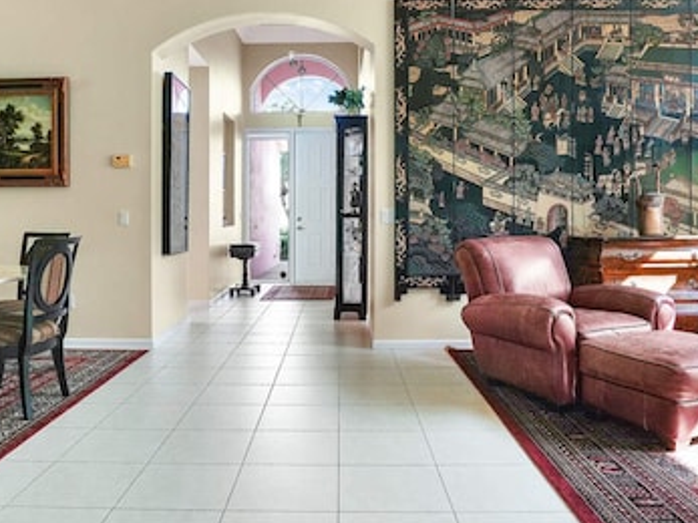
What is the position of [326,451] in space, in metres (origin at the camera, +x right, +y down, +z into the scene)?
(-0.11, 0.92, 3.22)

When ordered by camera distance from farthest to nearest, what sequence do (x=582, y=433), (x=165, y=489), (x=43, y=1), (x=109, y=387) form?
1. (x=43, y=1)
2. (x=109, y=387)
3. (x=582, y=433)
4. (x=165, y=489)

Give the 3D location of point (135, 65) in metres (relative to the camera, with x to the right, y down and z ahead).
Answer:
(-1.84, -1.69, 5.22)

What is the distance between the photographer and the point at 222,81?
8.33 m

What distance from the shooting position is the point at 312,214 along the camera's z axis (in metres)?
9.92

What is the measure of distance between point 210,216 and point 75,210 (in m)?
2.61

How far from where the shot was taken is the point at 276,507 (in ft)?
8.61

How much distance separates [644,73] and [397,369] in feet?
10.5

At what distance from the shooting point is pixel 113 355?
5.18 metres

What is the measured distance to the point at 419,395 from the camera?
13.7 ft

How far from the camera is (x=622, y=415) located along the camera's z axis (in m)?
3.48

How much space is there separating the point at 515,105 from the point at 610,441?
9.50 feet

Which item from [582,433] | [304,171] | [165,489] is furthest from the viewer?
[304,171]

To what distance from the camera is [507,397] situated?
4.14m

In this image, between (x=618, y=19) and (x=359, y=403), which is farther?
(x=618, y=19)

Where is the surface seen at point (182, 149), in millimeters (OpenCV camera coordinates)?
(-1672, -1121, 6167)

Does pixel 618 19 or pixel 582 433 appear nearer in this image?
pixel 582 433

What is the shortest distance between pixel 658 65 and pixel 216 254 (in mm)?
5477

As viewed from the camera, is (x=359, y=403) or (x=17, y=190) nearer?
(x=359, y=403)

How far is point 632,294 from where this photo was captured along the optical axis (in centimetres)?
422

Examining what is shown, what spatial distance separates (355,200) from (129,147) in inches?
98.8

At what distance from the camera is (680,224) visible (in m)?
5.33

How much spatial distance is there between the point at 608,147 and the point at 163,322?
4155 mm
